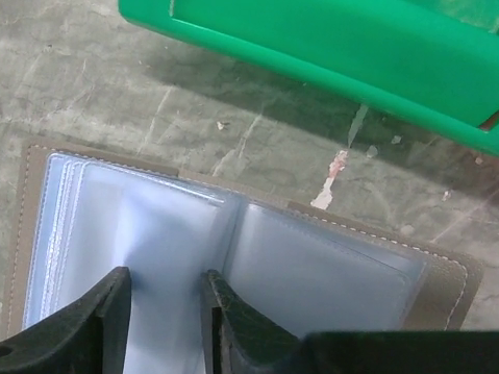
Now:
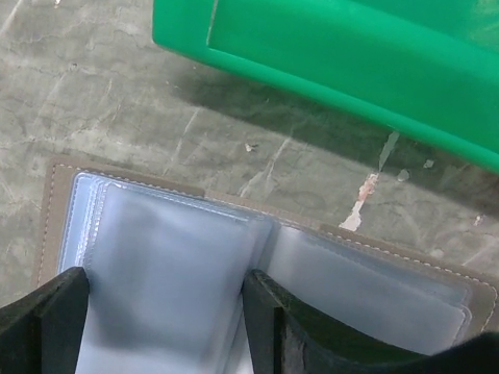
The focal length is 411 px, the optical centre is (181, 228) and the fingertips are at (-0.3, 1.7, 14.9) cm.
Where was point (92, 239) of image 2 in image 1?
[66, 218]
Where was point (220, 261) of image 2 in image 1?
[193, 239]
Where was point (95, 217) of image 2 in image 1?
[69, 196]
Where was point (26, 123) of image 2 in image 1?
[3, 104]
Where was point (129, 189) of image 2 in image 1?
[103, 169]
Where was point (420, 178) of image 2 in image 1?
[388, 154]
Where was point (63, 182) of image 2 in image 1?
[38, 164]
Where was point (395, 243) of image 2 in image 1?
[365, 219]
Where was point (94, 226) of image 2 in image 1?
[68, 205]
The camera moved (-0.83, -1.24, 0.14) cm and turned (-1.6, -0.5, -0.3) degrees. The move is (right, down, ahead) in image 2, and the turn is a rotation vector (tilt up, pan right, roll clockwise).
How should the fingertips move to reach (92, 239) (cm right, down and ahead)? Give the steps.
Same point in image 1: (66, 218)
Lens distortion: small
With the camera's turn undone = (66, 218) rotated by (1.6, 0.5, 0.3) degrees = (70, 206)
Shift in y = 206 − 239 = -33 px
Pixels from centre = 206 − 228 = -22 px
Depth = (focal length × move down − pixels from centre × move ahead) ÷ shift = (411 × (-1.24) − (-22) × 0.14) ÷ (-33) = (-509.64 − (-3.08)) ÷ (-33) = -506.56 ÷ (-33) = 15.4 cm
Right of the camera = (x − centre x) × depth ÷ focal length = (92 − 181) × 15.4 ÷ 411 = -3.3 cm
Down from the camera = (y − centre y) × depth ÷ focal length = (239 − 228) × 15.4 ÷ 411 = 0.4 cm
From the fingertips = (right, down, depth) − fingertips = (-3.3, 0.4, 15.4) − (-0.3, 1.7, 14.9) = (-3.0, -1.3, 0.5) cm
Would the fingertips close on that exact spot? maybe
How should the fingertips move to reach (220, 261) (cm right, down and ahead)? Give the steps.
Same point in image 1: (193, 239)
Lens distortion: small
With the camera's turn undone = (193, 239) rotated by (1.6, 0.5, 0.3) degrees = (197, 228)
Shift in y = 228 − 261 = -33 px
Pixels from centre = 228 − 228 = 0 px
Depth = (focal length × move down − pixels from centre × move ahead) ÷ shift = (411 × (-1.24) − 0 × 0.14) ÷ (-33) = (-509.64 − 0) ÷ (-33) = -509.64 ÷ (-33) = 15.4 cm
Right of the camera = (x − centre x) × depth ÷ focal length = (220 − 181) × 15.4 ÷ 411 = 1.5 cm
Down from the camera = (y − centre y) × depth ÷ focal length = (261 − 228) × 15.4 ÷ 411 = 1.2 cm
From the fingertips = (right, down, depth) − fingertips = (1.5, 1.2, 15.4) − (-0.3, 1.7, 14.9) = (1.8, -0.5, 0.5) cm
Would the fingertips close on that exact spot? maybe
